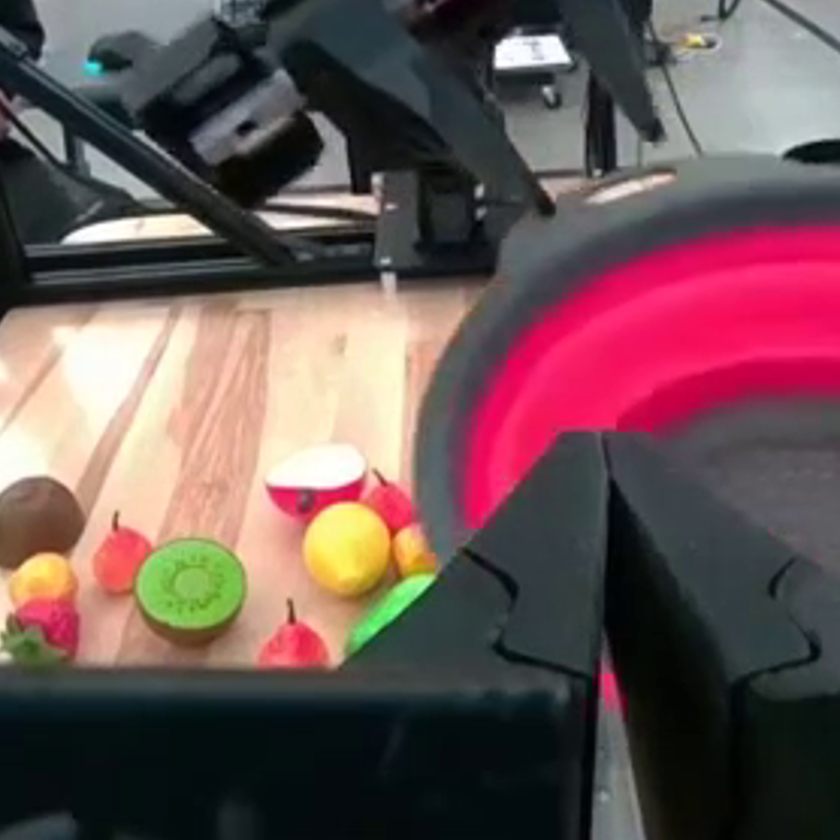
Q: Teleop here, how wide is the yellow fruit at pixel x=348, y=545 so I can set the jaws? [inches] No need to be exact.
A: 2
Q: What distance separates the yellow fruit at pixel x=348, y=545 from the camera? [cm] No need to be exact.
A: 48
